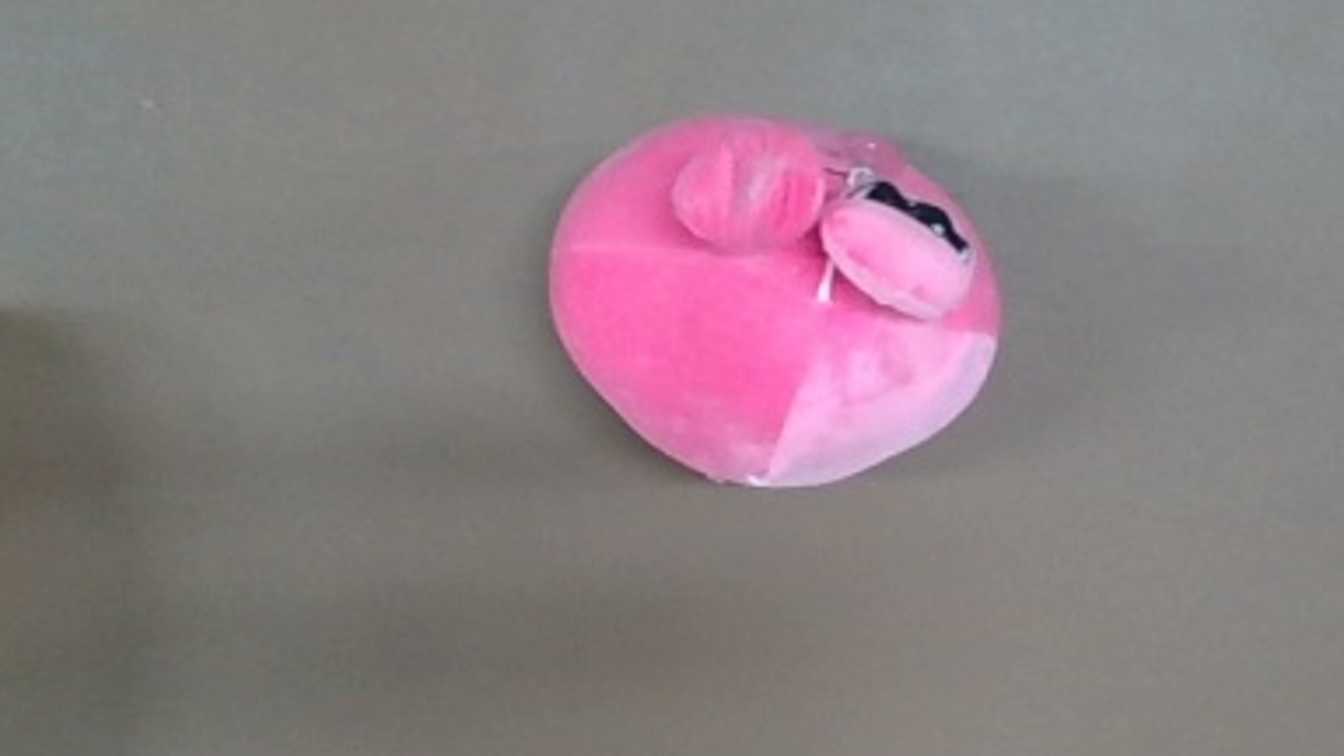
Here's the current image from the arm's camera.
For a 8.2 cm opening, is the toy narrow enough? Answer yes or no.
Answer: no
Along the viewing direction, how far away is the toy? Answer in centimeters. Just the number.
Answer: 49.4
